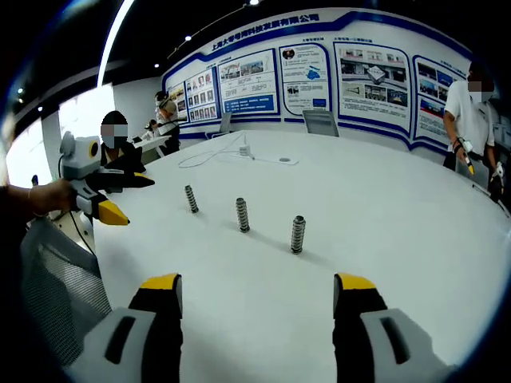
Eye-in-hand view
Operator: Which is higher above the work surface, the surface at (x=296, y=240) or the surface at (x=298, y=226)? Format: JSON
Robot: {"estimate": "surface at (x=298, y=226)"}
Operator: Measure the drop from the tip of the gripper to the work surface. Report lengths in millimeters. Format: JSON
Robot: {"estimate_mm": 67}
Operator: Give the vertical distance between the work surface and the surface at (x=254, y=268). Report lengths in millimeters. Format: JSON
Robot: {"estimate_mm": 0}
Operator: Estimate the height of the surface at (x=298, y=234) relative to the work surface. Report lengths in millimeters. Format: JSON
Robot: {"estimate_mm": 34}
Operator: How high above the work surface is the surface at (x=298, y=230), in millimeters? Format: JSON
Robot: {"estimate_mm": 41}
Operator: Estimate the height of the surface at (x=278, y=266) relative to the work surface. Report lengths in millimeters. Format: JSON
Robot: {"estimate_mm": 0}
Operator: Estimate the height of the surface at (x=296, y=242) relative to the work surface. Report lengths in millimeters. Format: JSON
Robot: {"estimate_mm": 20}
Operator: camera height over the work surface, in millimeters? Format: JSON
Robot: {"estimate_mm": 183}
